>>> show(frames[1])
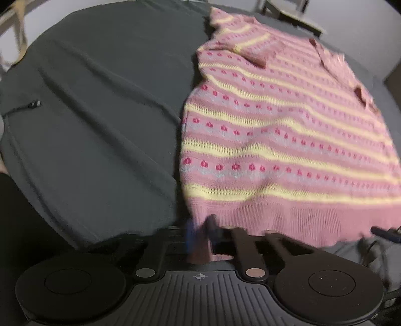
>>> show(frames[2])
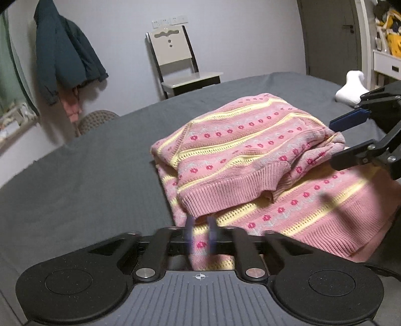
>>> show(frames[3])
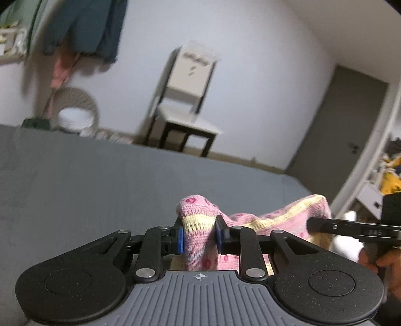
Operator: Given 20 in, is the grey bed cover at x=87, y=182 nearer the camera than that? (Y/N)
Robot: Y
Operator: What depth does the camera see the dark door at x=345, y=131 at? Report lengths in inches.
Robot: around 77.7 in
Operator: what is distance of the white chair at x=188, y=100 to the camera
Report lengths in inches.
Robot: around 60.4 in
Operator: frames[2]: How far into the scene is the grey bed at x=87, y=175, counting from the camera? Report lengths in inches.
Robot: around 13.3 in
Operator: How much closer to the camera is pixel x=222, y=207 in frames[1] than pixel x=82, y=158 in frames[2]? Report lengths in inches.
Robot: 9.9 in
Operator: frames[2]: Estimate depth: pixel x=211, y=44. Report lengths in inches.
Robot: around 61.0 in
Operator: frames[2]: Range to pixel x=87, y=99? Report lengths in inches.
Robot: around 53.9 in
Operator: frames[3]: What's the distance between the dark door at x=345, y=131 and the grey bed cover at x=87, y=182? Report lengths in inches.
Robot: around 110.9 in
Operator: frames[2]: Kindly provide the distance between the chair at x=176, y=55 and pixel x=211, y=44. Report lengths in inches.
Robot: around 16.2 in
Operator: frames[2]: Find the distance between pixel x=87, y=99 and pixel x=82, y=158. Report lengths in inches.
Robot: around 52.9 in
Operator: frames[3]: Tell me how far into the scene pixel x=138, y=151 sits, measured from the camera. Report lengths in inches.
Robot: around 17.0 in
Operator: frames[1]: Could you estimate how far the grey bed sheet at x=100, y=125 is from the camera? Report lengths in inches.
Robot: around 7.4 in
